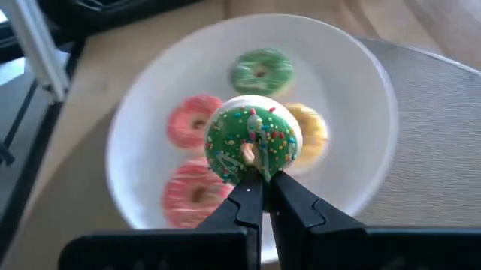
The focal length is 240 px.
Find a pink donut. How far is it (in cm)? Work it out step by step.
Pixel: (191, 115)
Endpoints: (180, 147), (202, 94)
Size in the image = √((202 - 180)² + (147 - 94)²) = 57 px
Real size ≈ 4.3 cm
Distance from the camera = focal length × real size / size in the image = 240 × 4.3 / 57 = 18.1 cm
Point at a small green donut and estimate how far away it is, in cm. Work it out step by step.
Pixel: (263, 72)
Endpoints: (232, 72), (293, 72)
Size in the image = 293 - 232 = 61 px
Real size ≈ 4.7 cm
Distance from the camera = focal length × real size / size in the image = 240 × 4.7 / 61 = 18.5 cm
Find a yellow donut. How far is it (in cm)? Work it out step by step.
Pixel: (313, 124)
Endpoints: (304, 105), (312, 163)
Size in the image = √((312 - 304)² + (163 - 105)²) = 59 px
Real size ≈ 3.7 cm
Distance from the camera = focal length × real size / size in the image = 240 × 3.7 / 59 = 15.1 cm
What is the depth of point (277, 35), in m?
0.199
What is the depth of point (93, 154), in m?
0.210
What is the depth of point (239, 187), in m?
0.083
